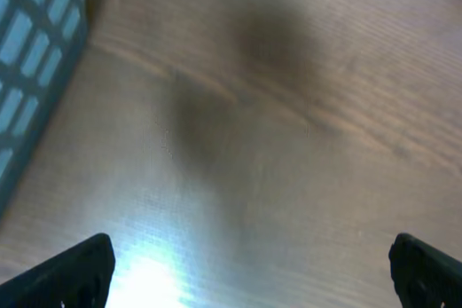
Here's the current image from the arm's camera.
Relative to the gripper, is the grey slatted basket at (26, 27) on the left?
yep
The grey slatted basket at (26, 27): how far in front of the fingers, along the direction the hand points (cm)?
9.4
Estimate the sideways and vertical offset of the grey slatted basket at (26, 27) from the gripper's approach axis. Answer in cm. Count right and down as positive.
(-11.9, -6.4)
